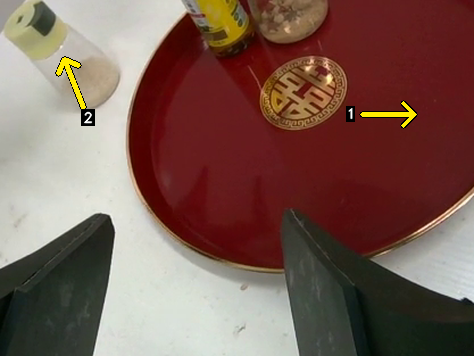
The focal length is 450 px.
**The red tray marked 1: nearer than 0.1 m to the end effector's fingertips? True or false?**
false

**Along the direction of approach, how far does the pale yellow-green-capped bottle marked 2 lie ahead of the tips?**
0.264 m

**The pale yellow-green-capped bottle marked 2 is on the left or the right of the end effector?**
left

